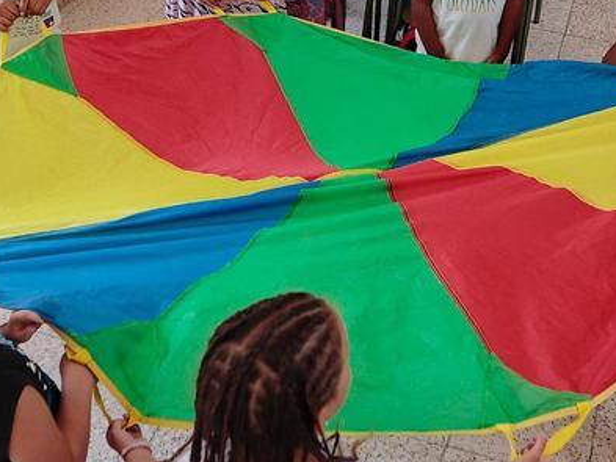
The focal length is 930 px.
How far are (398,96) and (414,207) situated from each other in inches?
17.8

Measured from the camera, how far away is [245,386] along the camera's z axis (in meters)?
1.08

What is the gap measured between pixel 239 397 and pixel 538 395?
89 cm

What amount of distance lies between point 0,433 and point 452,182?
1.22 meters

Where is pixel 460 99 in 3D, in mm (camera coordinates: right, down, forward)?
(396, -347, 2446)

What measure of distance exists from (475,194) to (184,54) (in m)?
0.90

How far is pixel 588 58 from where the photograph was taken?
13.5ft

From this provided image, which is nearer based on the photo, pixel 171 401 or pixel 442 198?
pixel 171 401

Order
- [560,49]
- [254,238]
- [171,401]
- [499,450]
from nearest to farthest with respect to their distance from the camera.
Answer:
1. [171,401]
2. [254,238]
3. [499,450]
4. [560,49]

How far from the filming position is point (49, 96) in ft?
7.67

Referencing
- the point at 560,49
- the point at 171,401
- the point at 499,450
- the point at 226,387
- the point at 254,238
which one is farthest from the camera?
the point at 560,49

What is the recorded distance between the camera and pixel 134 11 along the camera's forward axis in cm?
443

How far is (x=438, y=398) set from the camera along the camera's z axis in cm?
180

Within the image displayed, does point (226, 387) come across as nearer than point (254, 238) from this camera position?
Yes

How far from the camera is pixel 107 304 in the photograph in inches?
72.1

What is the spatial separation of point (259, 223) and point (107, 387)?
524mm

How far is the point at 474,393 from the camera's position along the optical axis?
5.93 feet

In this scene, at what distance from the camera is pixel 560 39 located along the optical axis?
4.23m

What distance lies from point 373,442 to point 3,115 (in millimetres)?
1243

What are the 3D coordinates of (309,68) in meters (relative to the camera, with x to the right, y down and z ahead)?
(0.00, -0.45, 2.52)

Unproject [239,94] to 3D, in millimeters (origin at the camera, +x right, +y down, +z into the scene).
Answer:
(-188, -369, 2487)

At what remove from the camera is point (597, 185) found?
2162mm
